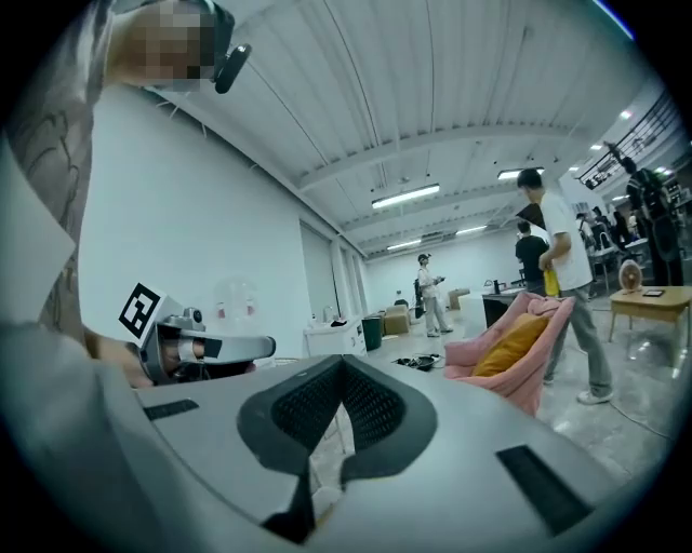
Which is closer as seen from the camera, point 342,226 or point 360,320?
point 360,320

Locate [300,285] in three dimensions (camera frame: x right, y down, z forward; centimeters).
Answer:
(-57.6, 14.6, 211.5)

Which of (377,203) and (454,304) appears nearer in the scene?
(377,203)

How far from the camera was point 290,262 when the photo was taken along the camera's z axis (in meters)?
2.027

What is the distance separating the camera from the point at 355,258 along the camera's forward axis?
5.020 meters

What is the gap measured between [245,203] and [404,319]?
12.974 ft

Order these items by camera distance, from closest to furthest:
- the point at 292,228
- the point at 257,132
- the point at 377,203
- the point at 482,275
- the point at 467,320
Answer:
the point at 257,132
the point at 292,228
the point at 377,203
the point at 467,320
the point at 482,275

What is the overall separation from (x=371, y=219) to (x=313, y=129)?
8.354ft

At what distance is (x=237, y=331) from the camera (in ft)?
3.033

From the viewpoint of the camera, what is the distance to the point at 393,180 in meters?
2.604

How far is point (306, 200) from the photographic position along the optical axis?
2454 mm

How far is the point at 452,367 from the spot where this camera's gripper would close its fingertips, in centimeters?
127.5

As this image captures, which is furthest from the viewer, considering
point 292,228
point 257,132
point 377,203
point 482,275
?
point 482,275

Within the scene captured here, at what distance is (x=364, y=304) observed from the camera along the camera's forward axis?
4779 millimetres

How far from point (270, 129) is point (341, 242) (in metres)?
3.111

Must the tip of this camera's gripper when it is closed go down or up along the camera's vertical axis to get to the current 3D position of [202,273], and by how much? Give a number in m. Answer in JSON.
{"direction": "up", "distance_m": 0.059}

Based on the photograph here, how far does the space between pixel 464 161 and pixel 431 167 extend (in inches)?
24.54

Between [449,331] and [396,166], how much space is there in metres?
3.285

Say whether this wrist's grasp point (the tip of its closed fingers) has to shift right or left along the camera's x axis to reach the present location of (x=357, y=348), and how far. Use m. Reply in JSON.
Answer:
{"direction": "right", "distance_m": 0.198}

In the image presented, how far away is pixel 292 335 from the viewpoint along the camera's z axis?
1.727m

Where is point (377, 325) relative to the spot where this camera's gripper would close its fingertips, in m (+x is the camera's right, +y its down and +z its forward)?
(0.662, 0.931, 2.932)

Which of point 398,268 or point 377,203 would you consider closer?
point 377,203

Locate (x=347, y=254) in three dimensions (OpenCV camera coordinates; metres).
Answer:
(0.113, -0.601, 4.823)

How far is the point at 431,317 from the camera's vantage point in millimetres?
3067

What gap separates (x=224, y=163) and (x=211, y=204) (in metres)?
0.549

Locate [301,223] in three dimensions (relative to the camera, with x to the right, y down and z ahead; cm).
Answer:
(-79.8, -96.7, 294.2)

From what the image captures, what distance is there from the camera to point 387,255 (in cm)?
530.5
